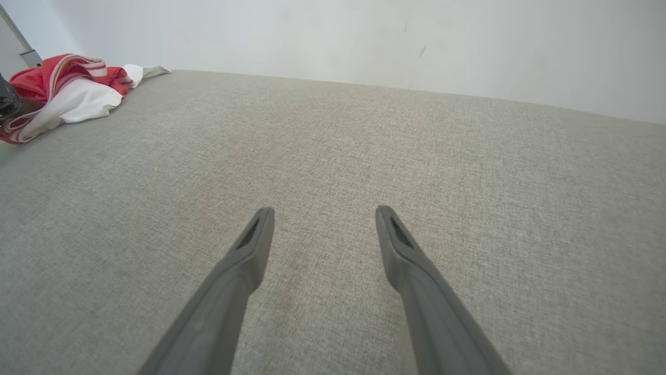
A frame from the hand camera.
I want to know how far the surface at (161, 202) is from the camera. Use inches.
6.9 in
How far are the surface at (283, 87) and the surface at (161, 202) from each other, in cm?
20.1 cm
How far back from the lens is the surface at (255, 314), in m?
0.120 m
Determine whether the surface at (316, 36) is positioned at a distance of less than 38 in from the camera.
Yep
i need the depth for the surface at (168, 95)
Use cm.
32.1 cm
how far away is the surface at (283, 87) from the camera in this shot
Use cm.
30.5 cm
